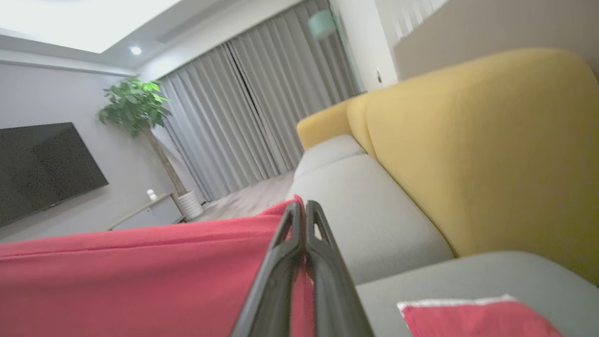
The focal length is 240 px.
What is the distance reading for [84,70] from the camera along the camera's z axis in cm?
288.0

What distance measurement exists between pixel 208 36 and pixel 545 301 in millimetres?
4067

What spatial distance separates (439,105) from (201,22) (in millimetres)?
3740

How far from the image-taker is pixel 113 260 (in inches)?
5.30

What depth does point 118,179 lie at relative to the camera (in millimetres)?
2753

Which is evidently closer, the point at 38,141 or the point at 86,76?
the point at 38,141

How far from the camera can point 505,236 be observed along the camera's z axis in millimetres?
480

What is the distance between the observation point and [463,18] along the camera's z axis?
0.78 m

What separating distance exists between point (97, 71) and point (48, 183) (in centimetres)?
173.5

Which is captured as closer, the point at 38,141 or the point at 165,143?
the point at 38,141

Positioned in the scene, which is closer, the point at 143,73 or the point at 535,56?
the point at 535,56

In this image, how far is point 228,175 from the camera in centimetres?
395.6

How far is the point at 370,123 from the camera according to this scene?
1.39 m

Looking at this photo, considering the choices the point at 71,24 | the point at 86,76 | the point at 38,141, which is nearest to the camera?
the point at 38,141

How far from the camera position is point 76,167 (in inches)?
89.69

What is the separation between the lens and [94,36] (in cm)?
271.8

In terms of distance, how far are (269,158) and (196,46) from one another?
1855 mm

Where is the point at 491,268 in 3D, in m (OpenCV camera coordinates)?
(0.328, 0.170, 0.390)

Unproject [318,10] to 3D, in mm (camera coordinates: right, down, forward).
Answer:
(242, -2051, 3317)

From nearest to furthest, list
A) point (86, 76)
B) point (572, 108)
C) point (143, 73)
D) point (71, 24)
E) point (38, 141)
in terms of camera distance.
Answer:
point (572, 108) → point (38, 141) → point (71, 24) → point (86, 76) → point (143, 73)

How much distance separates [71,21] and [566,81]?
3.62 meters

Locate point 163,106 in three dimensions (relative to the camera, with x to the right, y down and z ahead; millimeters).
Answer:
(-1817, -824, 3325)

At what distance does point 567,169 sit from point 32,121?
341.2 cm
